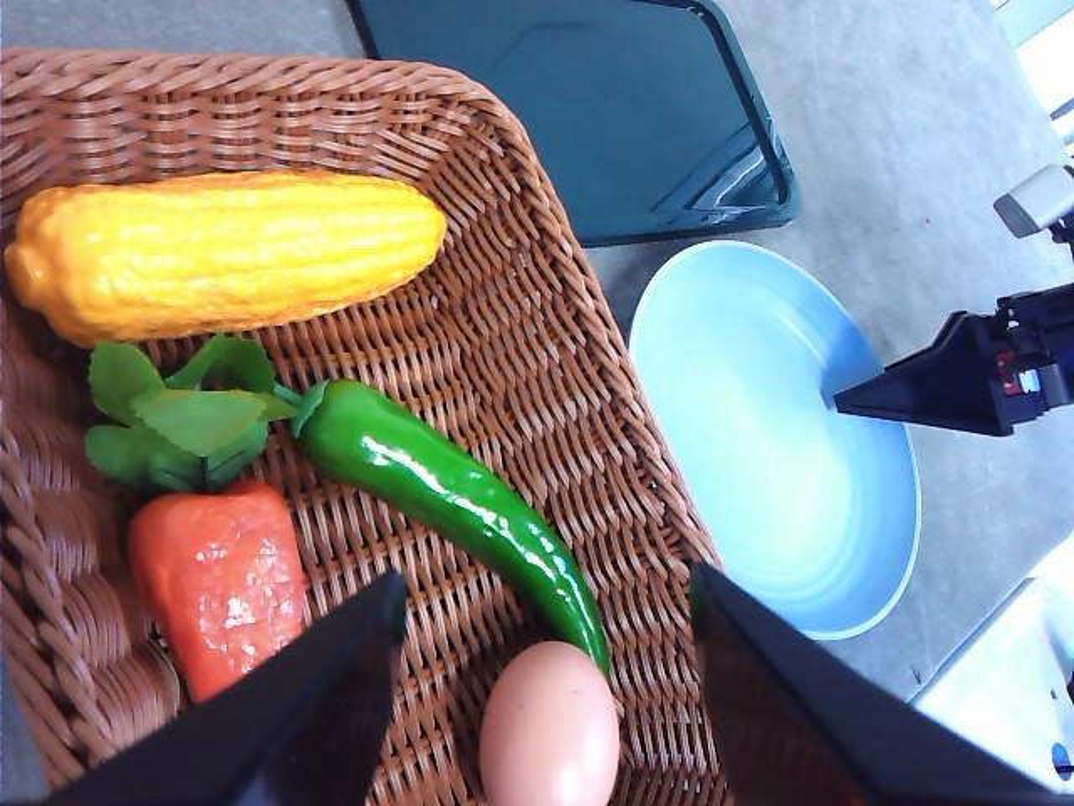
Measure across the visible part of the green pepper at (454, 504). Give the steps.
True size ≈ 12.2 cm
Edges: (306, 398), (594, 604)
Size in the image = √((594 − 306)² + (604 − 398)²) = 354 px
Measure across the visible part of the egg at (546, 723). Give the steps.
True size ≈ 4.2 cm
Edges: (482, 723), (616, 723)
Size in the image = 616 − 482 = 134 px
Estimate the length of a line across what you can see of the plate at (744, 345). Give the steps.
True size ≈ 20.6 cm
Edges: (701, 244), (874, 623)
Size in the image = √((874 − 701)² + (623 − 244)²) = 417 px
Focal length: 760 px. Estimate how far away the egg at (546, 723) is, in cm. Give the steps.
Depth = focal length × true size ÷ size in the image = 760 × 4.2 ÷ 134 = 23.8 cm
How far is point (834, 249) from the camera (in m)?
0.510
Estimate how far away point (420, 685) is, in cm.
25.3
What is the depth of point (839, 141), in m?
0.562
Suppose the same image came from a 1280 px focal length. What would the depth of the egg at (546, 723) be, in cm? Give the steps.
Depth = focal length × true size ÷ size in the image = 1280 × 4.2 ÷ 134 = 40.1 cm
